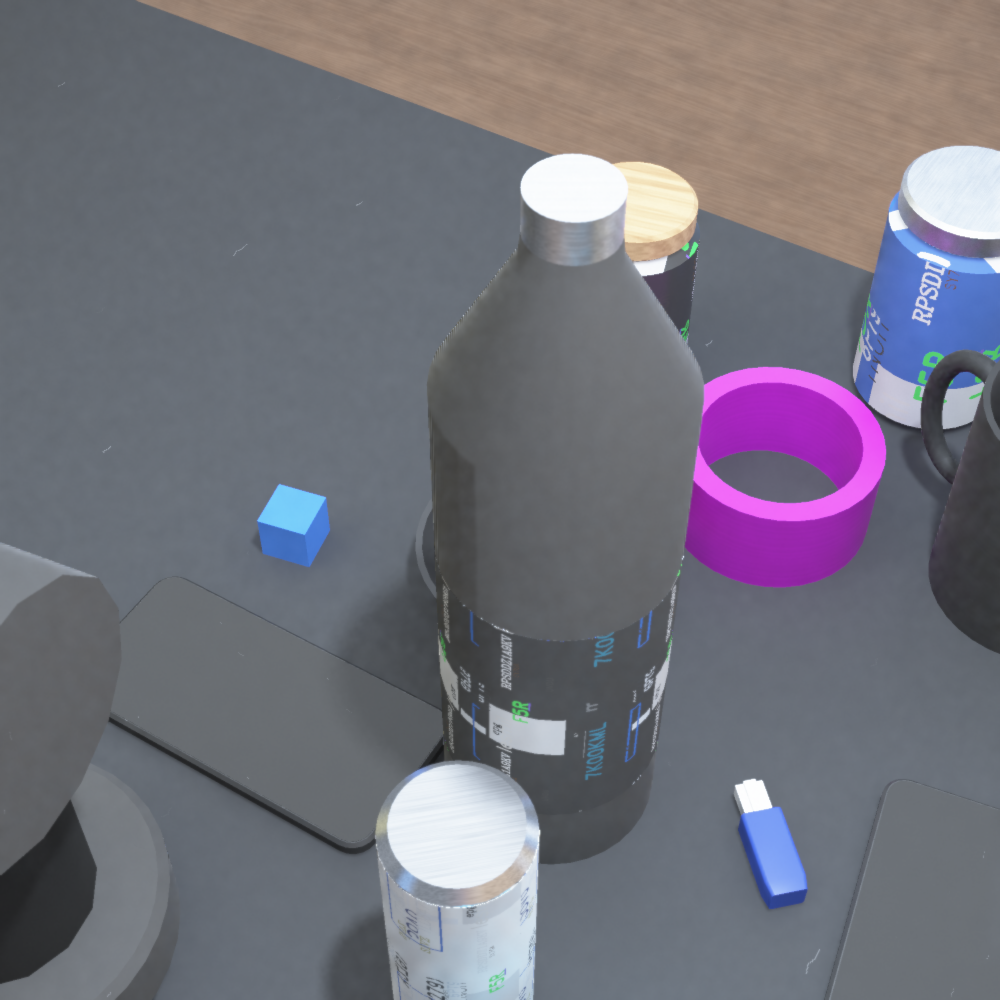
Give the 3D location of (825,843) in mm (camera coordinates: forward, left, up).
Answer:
(674, -134, -141)

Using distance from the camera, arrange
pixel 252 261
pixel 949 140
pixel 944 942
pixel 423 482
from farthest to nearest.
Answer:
pixel 949 140, pixel 252 261, pixel 423 482, pixel 944 942

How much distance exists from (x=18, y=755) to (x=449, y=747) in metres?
0.202

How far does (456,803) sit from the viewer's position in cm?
53.3

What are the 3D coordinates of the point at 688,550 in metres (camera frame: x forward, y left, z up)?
(0.773, -0.089, -0.024)

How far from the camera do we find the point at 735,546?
74.5 centimetres

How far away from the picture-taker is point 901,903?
25.48 inches

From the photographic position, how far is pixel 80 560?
2.527 ft

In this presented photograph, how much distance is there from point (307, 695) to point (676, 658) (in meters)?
0.165

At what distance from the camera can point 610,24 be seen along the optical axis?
2.332 m

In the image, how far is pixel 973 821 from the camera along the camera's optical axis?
2.202ft

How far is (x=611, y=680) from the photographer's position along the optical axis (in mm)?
575

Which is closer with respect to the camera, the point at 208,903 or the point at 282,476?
the point at 208,903

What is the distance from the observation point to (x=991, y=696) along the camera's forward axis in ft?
2.365

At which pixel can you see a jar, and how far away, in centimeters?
(934, 285), 75.2 centimeters

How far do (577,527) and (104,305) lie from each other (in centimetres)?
46.2

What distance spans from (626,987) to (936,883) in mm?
131

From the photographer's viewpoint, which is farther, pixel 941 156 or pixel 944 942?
pixel 941 156
